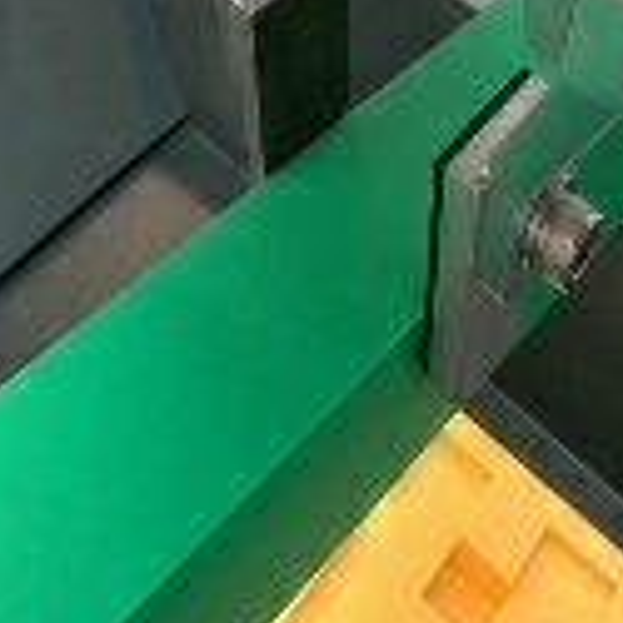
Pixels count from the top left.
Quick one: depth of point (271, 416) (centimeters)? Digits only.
11.7
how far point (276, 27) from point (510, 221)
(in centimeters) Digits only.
5.0
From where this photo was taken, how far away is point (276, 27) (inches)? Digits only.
5.4
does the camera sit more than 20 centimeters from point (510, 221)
No
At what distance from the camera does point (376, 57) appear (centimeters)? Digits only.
48.1
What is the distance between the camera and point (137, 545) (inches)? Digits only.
4.1
